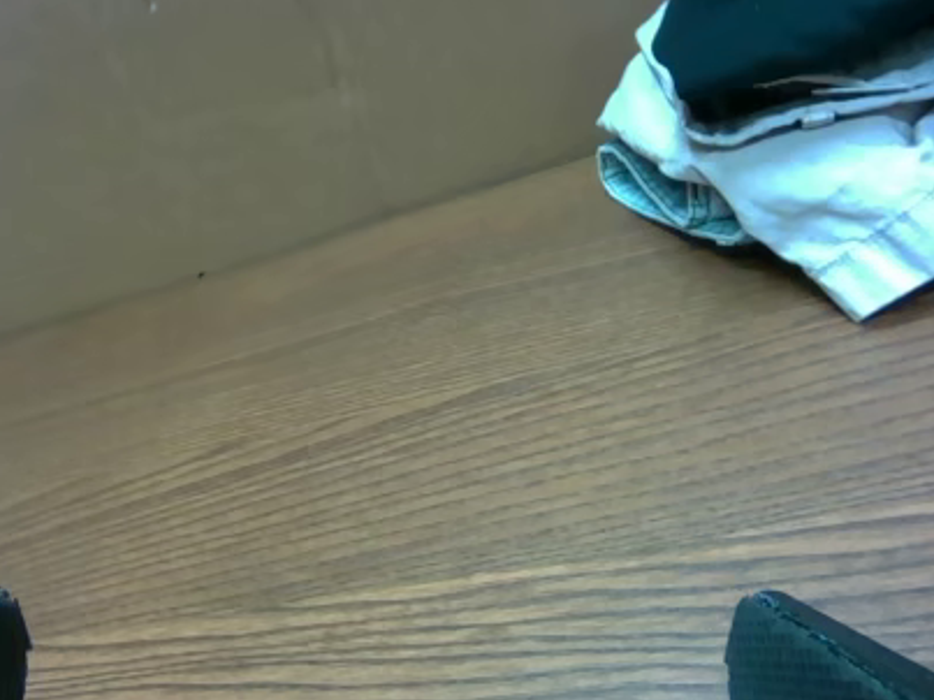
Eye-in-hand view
the dark fabric @ (786, 8) from fingertips, gripper axes - 17.0 cm to the right, 7.3 cm up, 27.2 cm forward.
